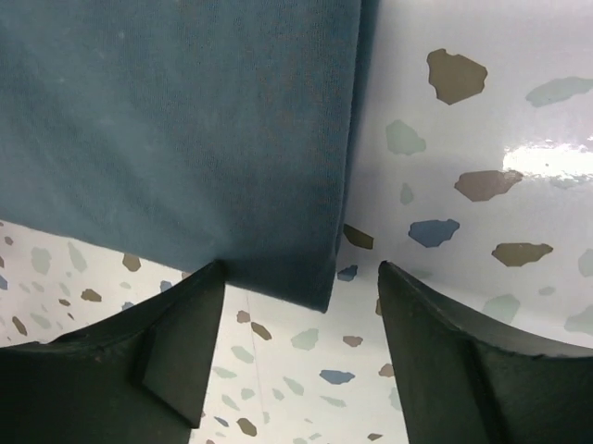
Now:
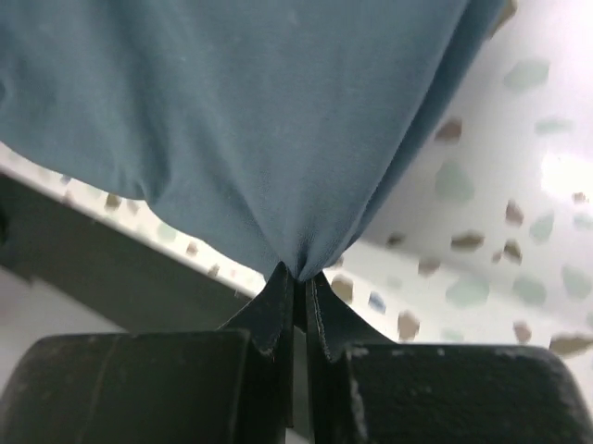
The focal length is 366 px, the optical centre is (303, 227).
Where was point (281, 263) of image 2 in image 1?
on the gripper
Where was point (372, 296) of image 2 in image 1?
out of view
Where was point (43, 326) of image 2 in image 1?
out of view
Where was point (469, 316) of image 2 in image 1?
out of view
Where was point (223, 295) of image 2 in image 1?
out of view
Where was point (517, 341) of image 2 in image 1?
on the gripper
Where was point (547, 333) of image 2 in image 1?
out of view
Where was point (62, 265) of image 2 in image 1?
out of view
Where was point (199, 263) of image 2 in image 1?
out of view
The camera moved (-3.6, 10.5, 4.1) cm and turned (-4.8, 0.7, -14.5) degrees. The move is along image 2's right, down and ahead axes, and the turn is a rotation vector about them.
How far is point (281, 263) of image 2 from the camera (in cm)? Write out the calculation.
Same point in image 1: it moves with the camera, so can't triangulate
Estimated depth ≈ 13.8 cm
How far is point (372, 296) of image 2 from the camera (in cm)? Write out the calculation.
Same point in image 1: out of view, so can't triangulate
Estimated depth ≈ 20.1 cm
